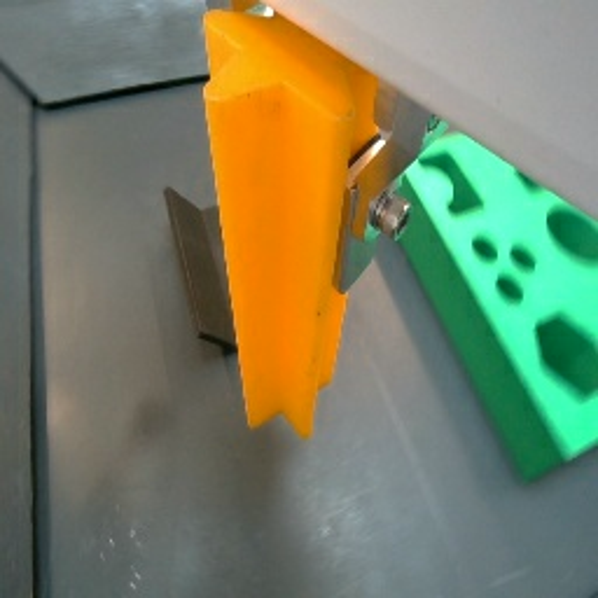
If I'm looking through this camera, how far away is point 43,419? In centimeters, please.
26.0 centimeters.
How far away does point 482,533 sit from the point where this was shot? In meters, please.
0.249 meters.
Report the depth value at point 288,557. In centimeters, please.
23.4 centimeters.
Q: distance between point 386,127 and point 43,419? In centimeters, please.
27.8 centimeters.
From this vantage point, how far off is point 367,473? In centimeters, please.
26.1 centimeters.
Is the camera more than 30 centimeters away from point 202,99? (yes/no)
Yes.
